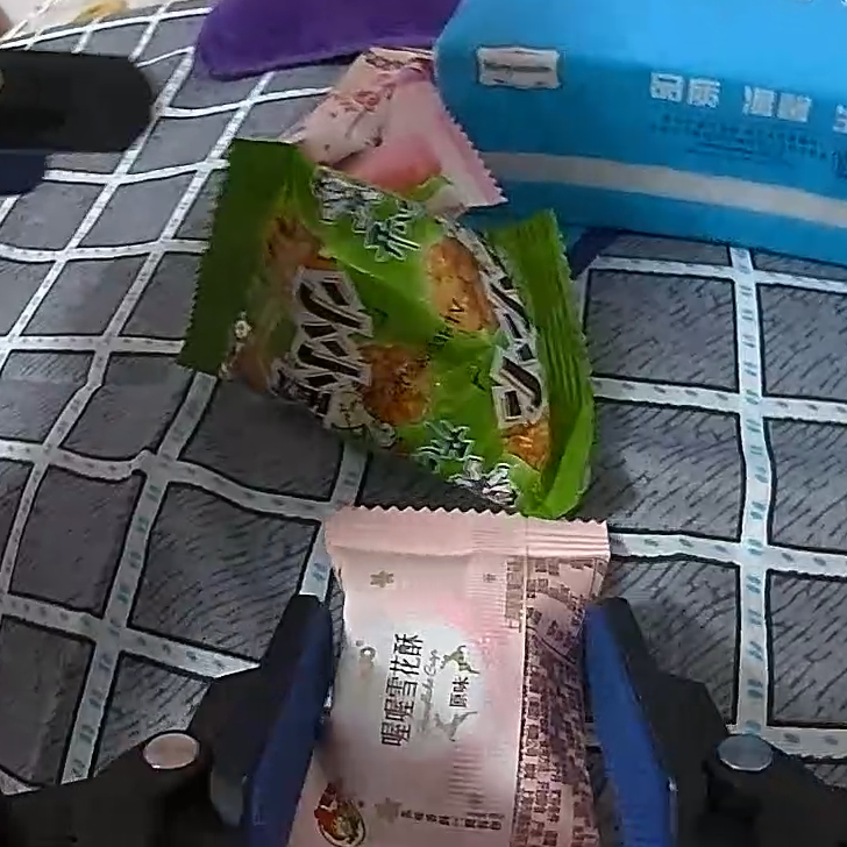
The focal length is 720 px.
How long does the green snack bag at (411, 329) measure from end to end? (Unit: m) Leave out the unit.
0.079
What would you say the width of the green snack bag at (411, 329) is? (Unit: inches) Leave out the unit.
1.8
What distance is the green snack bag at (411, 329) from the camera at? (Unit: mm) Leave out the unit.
121
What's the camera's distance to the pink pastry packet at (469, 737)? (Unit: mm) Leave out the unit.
101
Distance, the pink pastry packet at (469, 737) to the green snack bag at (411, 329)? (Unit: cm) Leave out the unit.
6.7
